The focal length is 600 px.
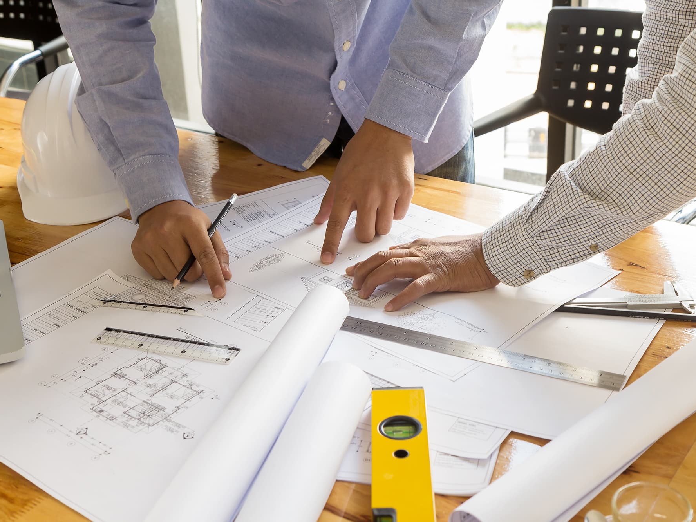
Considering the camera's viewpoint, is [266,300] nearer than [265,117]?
Yes

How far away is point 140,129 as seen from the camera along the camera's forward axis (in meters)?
1.09

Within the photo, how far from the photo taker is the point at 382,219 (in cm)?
105

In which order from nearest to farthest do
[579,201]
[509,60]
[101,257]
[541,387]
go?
[541,387] → [579,201] → [101,257] → [509,60]

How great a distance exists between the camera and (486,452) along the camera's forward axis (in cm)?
61

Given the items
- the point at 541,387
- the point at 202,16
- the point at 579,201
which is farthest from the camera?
the point at 202,16

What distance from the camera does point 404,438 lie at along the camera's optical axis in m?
0.57

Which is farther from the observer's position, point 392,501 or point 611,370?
point 611,370

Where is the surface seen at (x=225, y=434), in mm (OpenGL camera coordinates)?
(-112, -159, -553)

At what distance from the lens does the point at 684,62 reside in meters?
0.77

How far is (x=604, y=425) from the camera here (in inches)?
22.8

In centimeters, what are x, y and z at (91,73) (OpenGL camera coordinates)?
(-46, 34, -108)

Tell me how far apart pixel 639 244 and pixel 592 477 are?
58 cm

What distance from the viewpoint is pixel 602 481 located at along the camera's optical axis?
0.57 metres

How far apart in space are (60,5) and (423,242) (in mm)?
759

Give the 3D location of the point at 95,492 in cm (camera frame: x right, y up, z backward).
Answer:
(-24, -22, -57)

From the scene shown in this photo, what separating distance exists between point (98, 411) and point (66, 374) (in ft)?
0.31

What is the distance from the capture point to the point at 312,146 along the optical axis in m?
1.32

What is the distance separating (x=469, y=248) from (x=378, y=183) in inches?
8.4

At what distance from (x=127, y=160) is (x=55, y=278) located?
9.9 inches

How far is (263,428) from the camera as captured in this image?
1.86 ft

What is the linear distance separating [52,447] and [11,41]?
3.40 meters

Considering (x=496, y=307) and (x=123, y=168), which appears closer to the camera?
(x=496, y=307)
